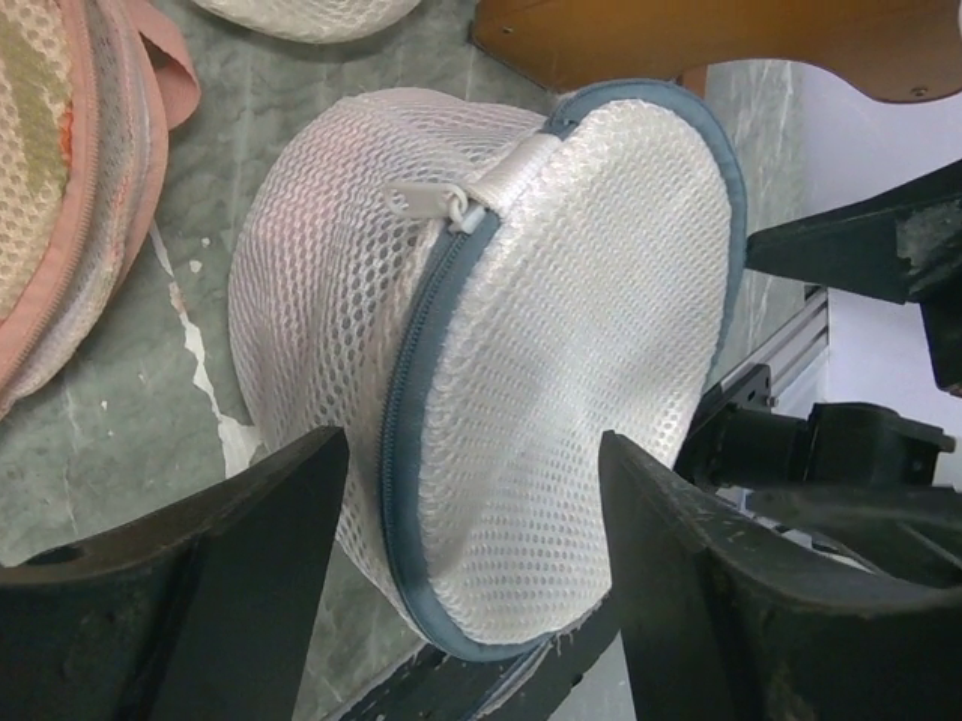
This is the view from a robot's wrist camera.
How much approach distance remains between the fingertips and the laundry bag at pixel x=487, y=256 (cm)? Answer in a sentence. The approach-axis offset between the TCP and the laundry bag at pixel x=487, y=256 is 1.5 cm.
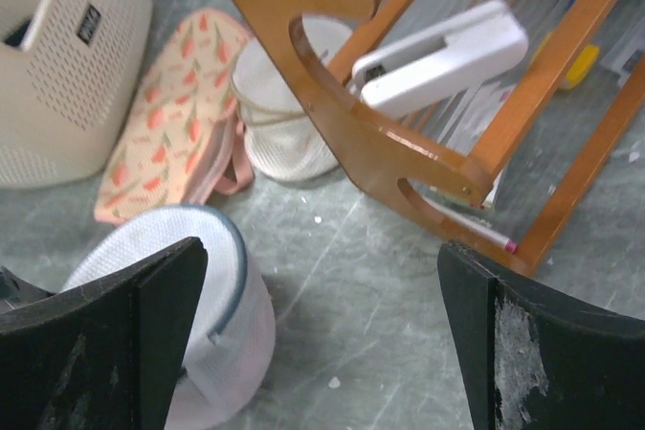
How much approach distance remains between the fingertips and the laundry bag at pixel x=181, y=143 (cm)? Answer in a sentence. The approach-axis offset between the TCP and the laundry bag at pixel x=181, y=143 is 30.3 cm.
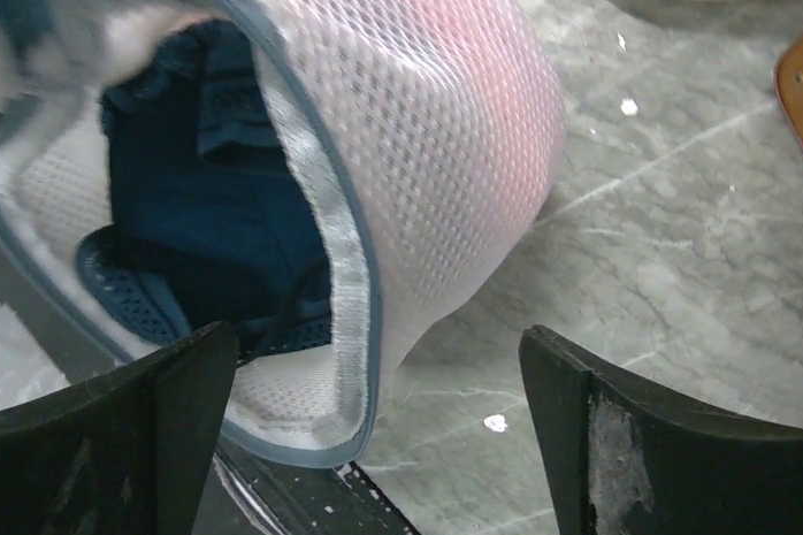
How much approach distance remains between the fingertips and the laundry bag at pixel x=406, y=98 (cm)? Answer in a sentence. The approach-axis offset between the TCP and the laundry bag at pixel x=406, y=98 is 1.0 cm.
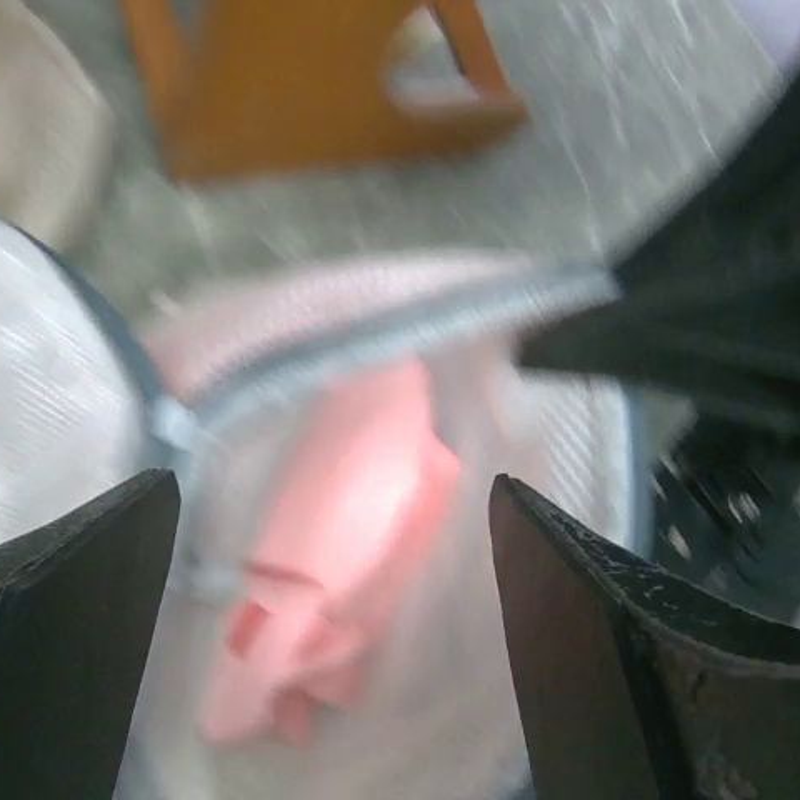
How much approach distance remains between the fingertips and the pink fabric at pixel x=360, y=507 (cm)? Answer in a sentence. The approach-axis offset between the TCP and the pink fabric at pixel x=360, y=507 is 6.5 cm.
